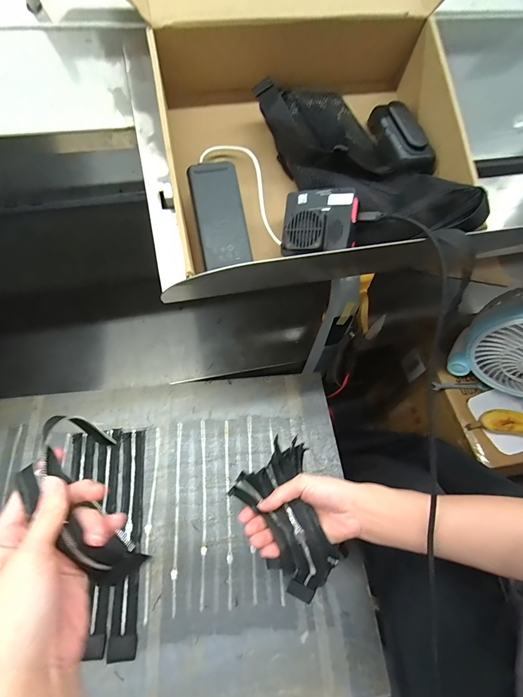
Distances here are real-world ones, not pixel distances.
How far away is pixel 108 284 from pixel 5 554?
74.3 cm

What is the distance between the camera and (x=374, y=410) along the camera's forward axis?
1105 millimetres

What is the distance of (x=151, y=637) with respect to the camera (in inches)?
17.27

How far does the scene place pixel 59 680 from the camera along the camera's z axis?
19.0cm

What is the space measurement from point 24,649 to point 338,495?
0.28 metres

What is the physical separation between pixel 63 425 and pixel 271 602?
42.8 cm

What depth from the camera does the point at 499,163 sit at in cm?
47.9

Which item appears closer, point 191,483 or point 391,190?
point 391,190

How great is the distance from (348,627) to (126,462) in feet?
1.33

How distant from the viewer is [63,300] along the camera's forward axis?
2.774ft

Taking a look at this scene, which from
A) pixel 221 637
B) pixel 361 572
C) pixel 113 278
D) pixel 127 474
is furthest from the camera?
pixel 113 278

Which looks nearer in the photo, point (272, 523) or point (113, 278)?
point (272, 523)

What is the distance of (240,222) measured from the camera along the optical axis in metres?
0.35

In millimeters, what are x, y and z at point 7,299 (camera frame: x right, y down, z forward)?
(-649, -125, 837)

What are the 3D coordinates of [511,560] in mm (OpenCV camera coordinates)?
(234, 198, 307)

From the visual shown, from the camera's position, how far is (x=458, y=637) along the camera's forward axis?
1.209ft

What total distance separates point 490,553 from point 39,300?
100.1cm

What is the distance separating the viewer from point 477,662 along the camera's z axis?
1.160 ft

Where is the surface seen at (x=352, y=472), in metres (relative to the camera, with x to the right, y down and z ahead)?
(0.144, 0.196, 0.518)

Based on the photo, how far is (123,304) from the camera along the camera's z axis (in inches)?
33.53

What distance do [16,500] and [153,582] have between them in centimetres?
31.1

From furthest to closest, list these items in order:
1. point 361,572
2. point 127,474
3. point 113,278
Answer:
point 113,278 > point 127,474 > point 361,572

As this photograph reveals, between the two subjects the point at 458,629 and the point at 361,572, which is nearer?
the point at 458,629
